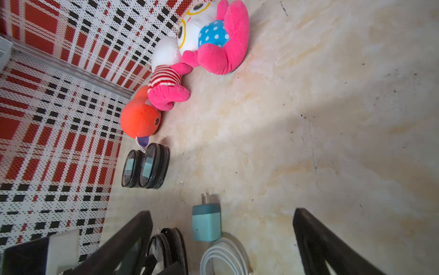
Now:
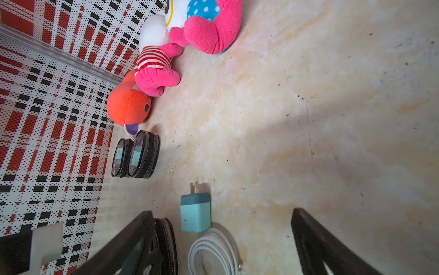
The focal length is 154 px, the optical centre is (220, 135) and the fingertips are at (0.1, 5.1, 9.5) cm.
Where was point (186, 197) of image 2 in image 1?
[198, 208]
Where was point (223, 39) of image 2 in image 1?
[231, 62]
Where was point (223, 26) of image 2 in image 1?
[231, 51]
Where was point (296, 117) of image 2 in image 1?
[300, 135]
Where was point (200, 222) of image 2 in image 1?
[211, 232]
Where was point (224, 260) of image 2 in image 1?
[236, 268]
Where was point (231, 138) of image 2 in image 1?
[240, 152]
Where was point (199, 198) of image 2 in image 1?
[210, 208]
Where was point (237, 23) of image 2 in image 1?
[244, 48]
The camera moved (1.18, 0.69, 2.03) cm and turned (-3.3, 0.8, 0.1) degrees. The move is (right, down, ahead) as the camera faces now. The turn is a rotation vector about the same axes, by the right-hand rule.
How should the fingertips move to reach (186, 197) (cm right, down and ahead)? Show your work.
Same point in image 1: (198, 208)
Lens distortion: small
Without the rotation = (198, 208) rotated by (3.3, -0.8, -0.1) degrees = (196, 198)
Disparity in x = 196 - 186 = 10 px
Pixels from centre = 196 - 220 = -24 px
Depth = (focal length · move right - pixels from centre · move ahead) / disparity = (154 · 1.18 - (-24) · 2.03) / 10 = (181.72 - (-48.72)) / 10 = 230.44 / 10 = 23.0 cm
Right of the camera ≈ -5.1 cm
Down from the camera ≈ 8.8 cm
From the fingertips = (right, down, depth) - fingertips = (-5.1, 8.8, 23.0) - (0.1, 5.1, 9.5) = (-5.2, 3.7, 13.5) cm
Is that point where the fingertips would close? no
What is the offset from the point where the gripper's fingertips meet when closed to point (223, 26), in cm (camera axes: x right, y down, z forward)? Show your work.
Same point in image 1: (231, 51)
Lens distortion: small
Without the rotation = (231, 51) rotated by (3.3, -0.8, -0.1) degrees = (229, 39)
Disparity in y = 39 - 26 = 13 px
Pixels from centre = 39 - 135 = -96 px
Depth = (focal length · move down - pixels from centre · move ahead) / disparity = (154 · 0.69 - (-96) · 2.03) / 13 = (106.26 - (-194.88)) / 13 = 301.14 / 13 = 23.2 cm
Right of the camera ≈ 0.3 cm
Down from the camera ≈ -15.4 cm
From the fingertips = (right, down, depth) - fingertips = (0.3, -15.4, 23.2) - (0.1, 5.1, 9.5) = (0.2, -20.5, 13.7) cm
Is that point where the fingertips would close? no
